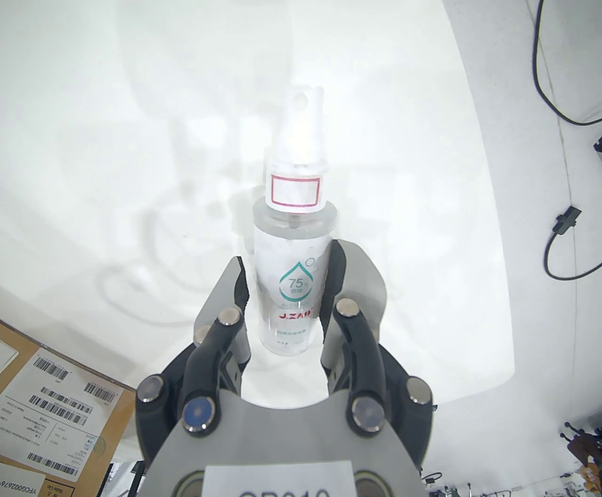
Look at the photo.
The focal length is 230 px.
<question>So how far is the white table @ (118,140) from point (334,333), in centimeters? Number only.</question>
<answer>13</answer>
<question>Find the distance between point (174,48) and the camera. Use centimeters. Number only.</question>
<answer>9</answer>
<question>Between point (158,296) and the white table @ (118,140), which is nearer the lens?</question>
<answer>white table @ (118,140)</answer>
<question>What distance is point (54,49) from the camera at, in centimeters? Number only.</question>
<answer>9</answer>
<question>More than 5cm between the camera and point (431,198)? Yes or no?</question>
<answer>yes</answer>
